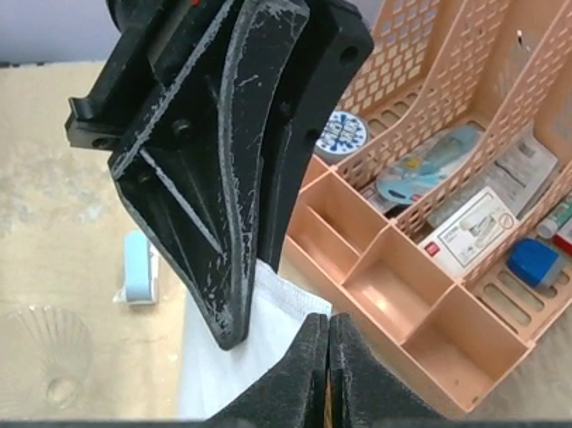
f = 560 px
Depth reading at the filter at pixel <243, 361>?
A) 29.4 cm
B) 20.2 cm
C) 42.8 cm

B

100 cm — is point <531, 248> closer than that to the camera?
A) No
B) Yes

B

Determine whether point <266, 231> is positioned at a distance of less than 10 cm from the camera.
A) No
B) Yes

A

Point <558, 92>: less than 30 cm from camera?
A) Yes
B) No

B

